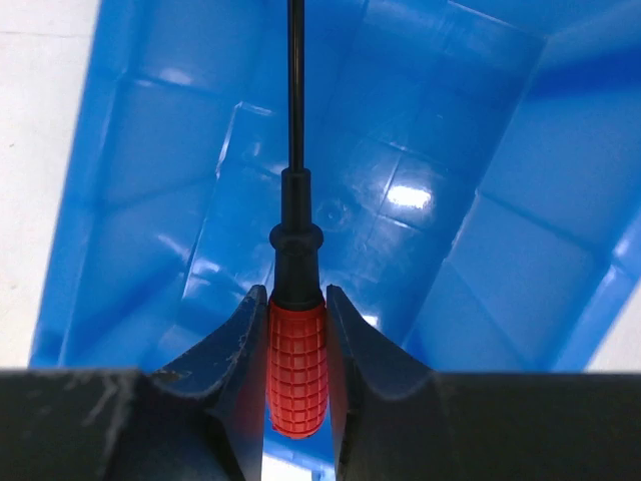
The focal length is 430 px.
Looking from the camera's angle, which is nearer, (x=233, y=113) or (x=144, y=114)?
(x=144, y=114)

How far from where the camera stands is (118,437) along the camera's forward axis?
3.2 centimetres

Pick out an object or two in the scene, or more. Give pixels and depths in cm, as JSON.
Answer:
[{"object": "thin dark shaft", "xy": [295, 90], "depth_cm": 12.9}, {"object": "red ribbed handle", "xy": [296, 366], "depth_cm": 13.6}]

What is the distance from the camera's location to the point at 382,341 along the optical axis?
0.309 ft

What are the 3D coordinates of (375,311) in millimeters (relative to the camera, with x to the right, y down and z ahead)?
(29, 39, 238)

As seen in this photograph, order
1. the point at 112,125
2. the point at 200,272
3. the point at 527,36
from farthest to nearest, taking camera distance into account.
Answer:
1. the point at 200,272
2. the point at 527,36
3. the point at 112,125

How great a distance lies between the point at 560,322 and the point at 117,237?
145 mm

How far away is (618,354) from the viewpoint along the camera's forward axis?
233 millimetres

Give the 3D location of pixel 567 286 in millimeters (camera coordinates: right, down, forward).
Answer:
(74, 14, 133)

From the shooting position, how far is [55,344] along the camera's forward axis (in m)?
0.14

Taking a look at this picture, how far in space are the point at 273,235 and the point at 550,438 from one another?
0.11 metres

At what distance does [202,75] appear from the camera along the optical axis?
0.558ft

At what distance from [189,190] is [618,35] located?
0.17 m

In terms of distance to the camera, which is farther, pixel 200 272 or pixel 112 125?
pixel 200 272

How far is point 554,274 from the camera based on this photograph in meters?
0.14

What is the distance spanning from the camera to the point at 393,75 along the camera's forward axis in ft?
0.69

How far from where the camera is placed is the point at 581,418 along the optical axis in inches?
1.28

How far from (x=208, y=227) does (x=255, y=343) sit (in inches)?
5.69
